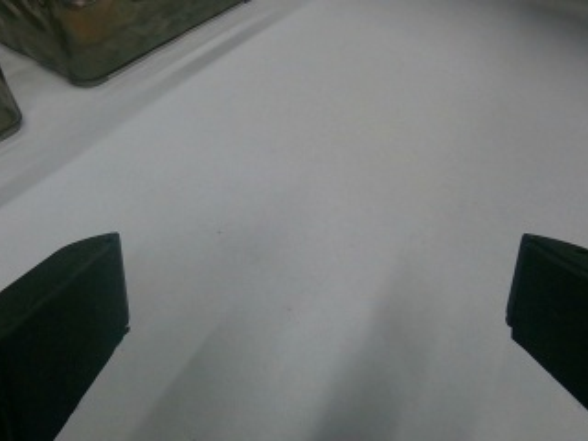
Along the viewing direction, how far away is pixel (423, 168) (meters)? Number only.
0.191
Which one is deeper in the image, pixel (405, 166) or pixel (438, 348)?
pixel (405, 166)
How far is pixel (454, 282) from where the picture was taken (meters)? Number only.
0.153
Give me the range from the camera to pixel (256, 78). [meters] Number only.
0.217
Depth-wise, which is further back, pixel (462, 98) or pixel (568, 179)?
pixel (462, 98)
